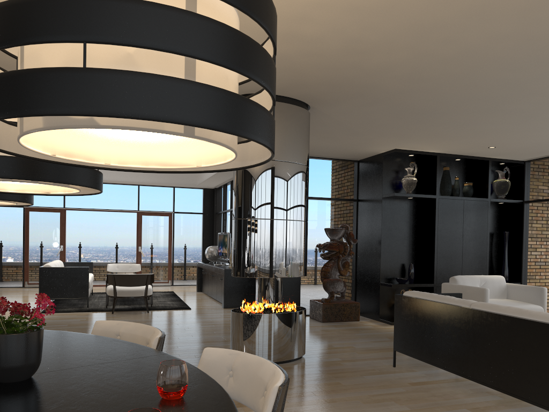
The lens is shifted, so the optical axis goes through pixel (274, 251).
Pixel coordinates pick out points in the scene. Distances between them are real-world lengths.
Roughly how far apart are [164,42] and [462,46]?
3486 millimetres

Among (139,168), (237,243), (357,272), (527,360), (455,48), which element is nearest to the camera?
(139,168)

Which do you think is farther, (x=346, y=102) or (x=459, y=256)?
(x=459, y=256)

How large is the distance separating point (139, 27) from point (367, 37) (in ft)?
10.3

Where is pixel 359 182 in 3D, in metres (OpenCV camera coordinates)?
(1.50, -1.22, 8.36)

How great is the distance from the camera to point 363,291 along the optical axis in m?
8.18

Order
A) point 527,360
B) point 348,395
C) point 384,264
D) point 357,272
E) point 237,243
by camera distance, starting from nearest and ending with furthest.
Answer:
point 527,360
point 348,395
point 237,243
point 384,264
point 357,272

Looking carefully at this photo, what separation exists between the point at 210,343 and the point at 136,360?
4.00 metres

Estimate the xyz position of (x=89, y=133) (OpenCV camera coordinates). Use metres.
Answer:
(-0.30, -0.19, 0.75)

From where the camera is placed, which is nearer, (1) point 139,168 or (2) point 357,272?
(1) point 139,168

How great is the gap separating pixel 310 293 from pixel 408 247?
6.02 ft

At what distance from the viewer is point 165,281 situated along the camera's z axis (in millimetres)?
12986

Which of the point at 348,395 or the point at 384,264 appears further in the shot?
the point at 384,264

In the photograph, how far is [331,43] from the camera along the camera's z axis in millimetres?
3518

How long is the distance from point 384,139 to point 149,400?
19.5ft

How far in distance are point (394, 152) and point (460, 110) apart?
2.16 meters

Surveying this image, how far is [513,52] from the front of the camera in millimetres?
3611

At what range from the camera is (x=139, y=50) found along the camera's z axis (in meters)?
0.71

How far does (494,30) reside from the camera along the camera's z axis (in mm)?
3257

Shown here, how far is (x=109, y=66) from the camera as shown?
71cm

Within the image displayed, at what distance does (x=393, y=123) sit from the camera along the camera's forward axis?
581 centimetres

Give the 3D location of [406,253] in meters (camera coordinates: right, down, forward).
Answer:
(2.19, 0.03, 7.83)

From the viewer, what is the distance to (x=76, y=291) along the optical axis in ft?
27.6
